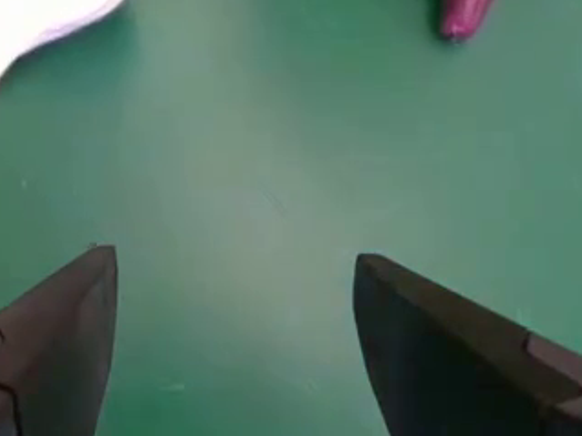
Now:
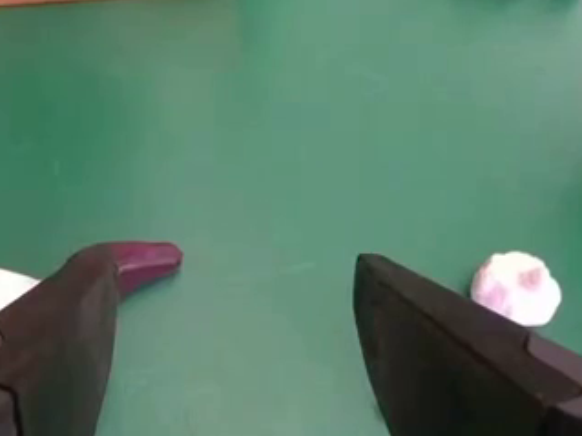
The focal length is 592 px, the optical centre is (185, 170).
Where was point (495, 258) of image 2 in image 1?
out of view
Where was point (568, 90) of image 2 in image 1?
out of view
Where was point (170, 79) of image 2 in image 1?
out of view
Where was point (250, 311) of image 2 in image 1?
out of view
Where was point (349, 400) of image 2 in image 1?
[398, 24]
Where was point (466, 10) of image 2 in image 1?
out of view
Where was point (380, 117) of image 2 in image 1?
out of view
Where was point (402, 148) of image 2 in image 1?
out of view
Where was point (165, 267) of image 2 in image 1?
out of view
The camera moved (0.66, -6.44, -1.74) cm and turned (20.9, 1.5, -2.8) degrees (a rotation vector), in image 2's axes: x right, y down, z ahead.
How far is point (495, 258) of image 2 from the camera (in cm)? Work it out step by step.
In image 1: out of view, so can't triangulate
Depth by eye ≈ 27.1 cm
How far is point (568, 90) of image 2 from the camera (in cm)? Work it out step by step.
In image 1: out of view, so can't triangulate
Depth by eye ≈ 37.0 cm
